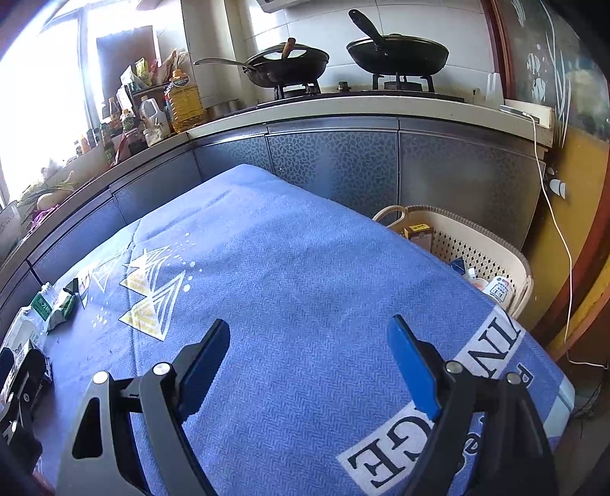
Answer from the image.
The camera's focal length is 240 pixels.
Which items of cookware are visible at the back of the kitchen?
Two dark pans, one with a lid

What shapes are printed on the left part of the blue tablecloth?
Pale triangles, some with stripes

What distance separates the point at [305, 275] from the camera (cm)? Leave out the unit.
18.2

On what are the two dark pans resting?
On the gas stove

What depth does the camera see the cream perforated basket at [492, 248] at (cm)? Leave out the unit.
33.4

